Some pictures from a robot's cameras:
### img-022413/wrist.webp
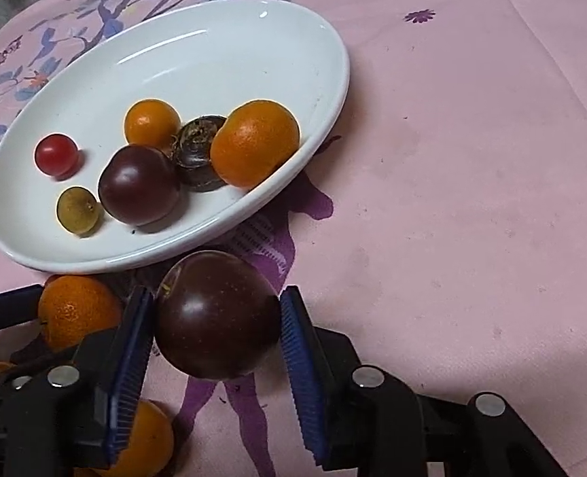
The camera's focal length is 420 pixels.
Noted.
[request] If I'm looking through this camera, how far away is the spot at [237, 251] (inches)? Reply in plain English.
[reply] The depth of the spot at [237, 251] is 7.8 inches.
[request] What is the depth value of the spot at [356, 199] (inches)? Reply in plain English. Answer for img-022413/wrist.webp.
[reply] The spot at [356, 199] lies at roughly 7.8 inches from the camera.
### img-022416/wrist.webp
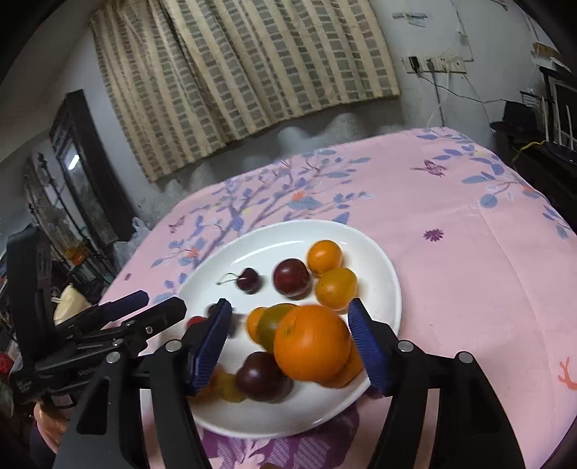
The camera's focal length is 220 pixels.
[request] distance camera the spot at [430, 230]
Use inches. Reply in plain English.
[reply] From the look of it, the spot at [430, 230] is 9.1 inches from the camera.
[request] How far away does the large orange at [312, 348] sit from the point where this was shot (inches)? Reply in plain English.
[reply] In camera coordinates, the large orange at [312, 348] has a depth of 4.4 inches.
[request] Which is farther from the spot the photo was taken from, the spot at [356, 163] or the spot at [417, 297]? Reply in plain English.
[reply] Comparing how far the spot at [356, 163] and the spot at [417, 297] are from the camera, the farther is the spot at [356, 163].
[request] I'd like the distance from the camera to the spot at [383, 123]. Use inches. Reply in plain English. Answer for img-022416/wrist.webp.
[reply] The spot at [383, 123] appears at a camera distance of 33.0 inches.
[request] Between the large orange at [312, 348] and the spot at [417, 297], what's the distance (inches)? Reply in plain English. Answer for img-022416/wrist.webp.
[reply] The distance from the large orange at [312, 348] to the spot at [417, 297] is 4.9 inches.
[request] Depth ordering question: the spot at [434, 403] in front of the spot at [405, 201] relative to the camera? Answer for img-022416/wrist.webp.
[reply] yes
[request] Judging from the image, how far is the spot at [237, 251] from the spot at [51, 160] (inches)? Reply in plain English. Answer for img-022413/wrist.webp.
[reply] The spot at [51, 160] lies at a distance from the spot at [237, 251] of about 5.8 inches.
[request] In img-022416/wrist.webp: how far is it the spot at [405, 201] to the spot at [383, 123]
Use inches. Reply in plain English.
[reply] The spot at [405, 201] and the spot at [383, 123] sit about 30.8 inches from each other.
